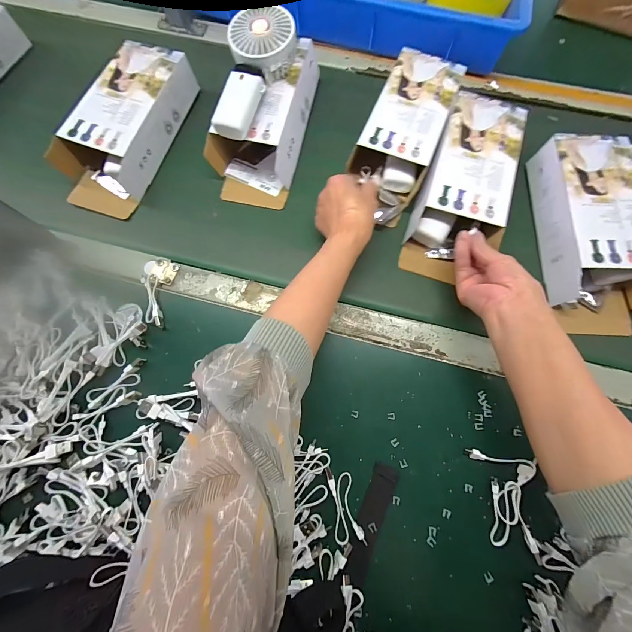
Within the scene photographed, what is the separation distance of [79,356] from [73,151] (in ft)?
0.95

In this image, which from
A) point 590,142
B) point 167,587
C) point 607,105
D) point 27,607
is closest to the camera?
point 167,587

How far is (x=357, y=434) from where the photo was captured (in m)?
0.32

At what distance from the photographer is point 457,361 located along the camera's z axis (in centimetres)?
35.0

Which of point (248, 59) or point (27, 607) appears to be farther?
point (248, 59)

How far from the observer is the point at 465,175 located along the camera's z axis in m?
0.37

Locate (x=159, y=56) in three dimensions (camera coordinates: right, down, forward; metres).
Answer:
(-0.225, -0.373, 0.413)

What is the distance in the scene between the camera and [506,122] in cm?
38.3

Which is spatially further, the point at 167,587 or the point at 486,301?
the point at 486,301

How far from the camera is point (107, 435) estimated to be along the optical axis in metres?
0.32

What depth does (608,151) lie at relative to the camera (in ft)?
1.20

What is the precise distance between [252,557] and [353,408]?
198mm

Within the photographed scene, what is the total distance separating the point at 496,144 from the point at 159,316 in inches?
18.99

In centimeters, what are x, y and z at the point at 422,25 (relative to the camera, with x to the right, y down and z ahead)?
(15.8, -43.2, 42.6)

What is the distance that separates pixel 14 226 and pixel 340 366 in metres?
0.40

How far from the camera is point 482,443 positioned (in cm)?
31.8

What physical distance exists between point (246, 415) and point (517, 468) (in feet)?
1.01

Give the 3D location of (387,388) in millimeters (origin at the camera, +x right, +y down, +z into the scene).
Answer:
(84, 84, 336)

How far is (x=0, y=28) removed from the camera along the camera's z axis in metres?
0.45

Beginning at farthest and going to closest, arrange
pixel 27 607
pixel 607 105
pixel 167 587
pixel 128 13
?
pixel 128 13
pixel 607 105
pixel 27 607
pixel 167 587

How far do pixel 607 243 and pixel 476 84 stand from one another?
12.79 inches

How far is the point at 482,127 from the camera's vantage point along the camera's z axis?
382 millimetres

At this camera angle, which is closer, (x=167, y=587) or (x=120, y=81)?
(x=167, y=587)
